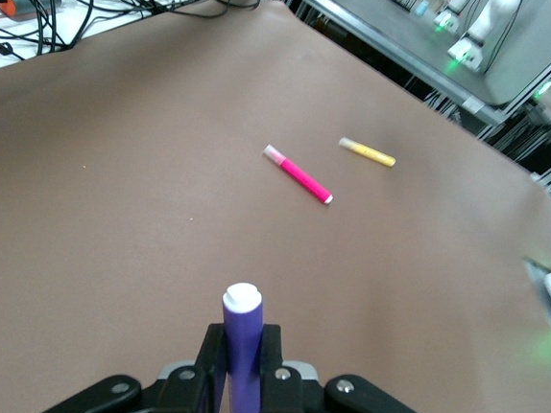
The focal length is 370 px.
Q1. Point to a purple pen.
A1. column 242, row 340

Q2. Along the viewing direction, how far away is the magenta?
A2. around 55.6 cm

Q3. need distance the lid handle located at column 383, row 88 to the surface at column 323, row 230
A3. lid handle not found

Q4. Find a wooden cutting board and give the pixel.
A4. not visible

